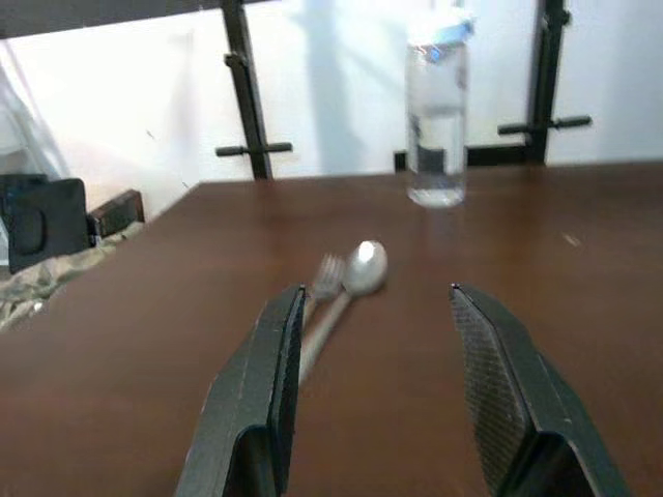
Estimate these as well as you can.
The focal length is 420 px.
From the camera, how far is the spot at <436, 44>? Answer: 440 millimetres
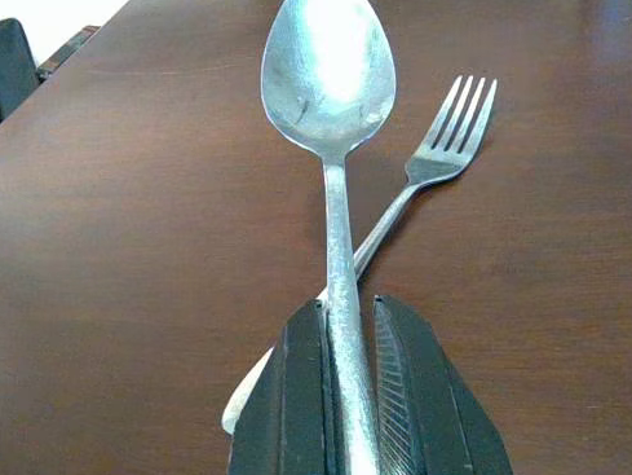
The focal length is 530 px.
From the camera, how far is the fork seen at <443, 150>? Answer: 200 millimetres
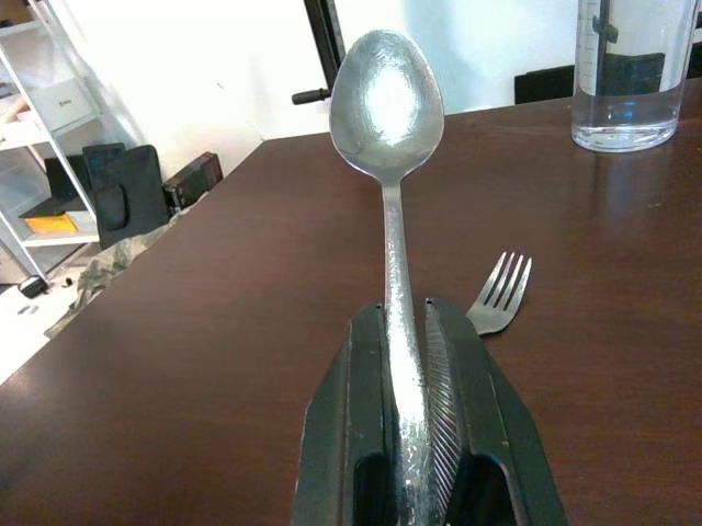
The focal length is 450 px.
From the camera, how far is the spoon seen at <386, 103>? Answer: 151 millimetres
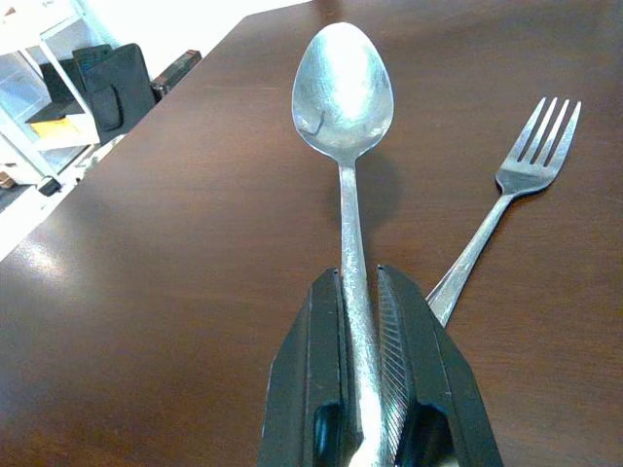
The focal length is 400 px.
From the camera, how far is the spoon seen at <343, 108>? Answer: 150 millimetres
